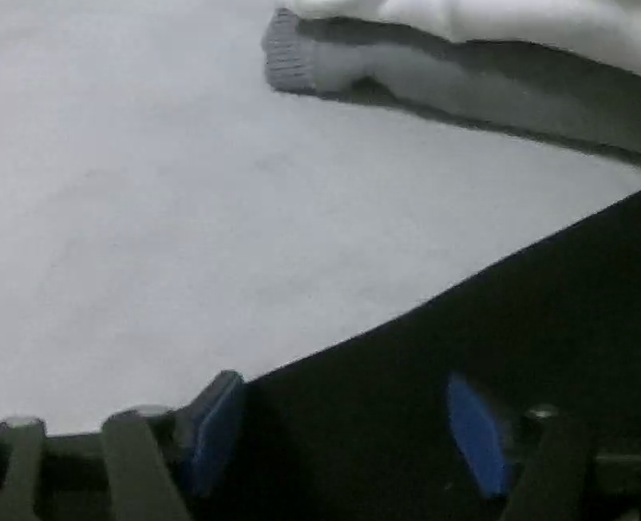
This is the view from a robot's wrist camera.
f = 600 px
pixel x=265, y=471 z distance from camera: 137 millimetres.
pixel x=51, y=146 to pixel x=403, y=27 dist: 163 millimetres.
pixel x=433, y=305 vs pixel x=64, y=48 nearer camera: Pixel x=433, y=305.
pixel x=377, y=427 or pixel x=403, y=27 farther away: Pixel x=403, y=27.
pixel x=64, y=48 ↔ pixel x=548, y=37 distance: 269 millimetres.
measured depth of pixel x=51, y=146: 249 millimetres.
pixel x=548, y=37 distance from lens: 164 millimetres.
